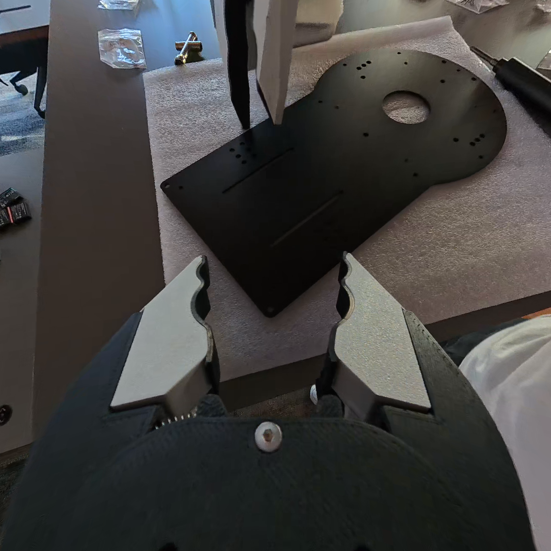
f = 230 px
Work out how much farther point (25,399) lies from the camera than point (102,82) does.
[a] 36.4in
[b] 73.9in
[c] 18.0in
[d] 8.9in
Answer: d
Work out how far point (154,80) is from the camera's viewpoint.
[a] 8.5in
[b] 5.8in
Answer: a
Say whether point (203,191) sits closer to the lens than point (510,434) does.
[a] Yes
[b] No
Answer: b
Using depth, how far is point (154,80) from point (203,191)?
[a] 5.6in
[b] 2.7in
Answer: a
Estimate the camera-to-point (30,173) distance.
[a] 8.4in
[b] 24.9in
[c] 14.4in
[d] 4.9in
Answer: b
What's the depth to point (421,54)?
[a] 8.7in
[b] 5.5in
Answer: a
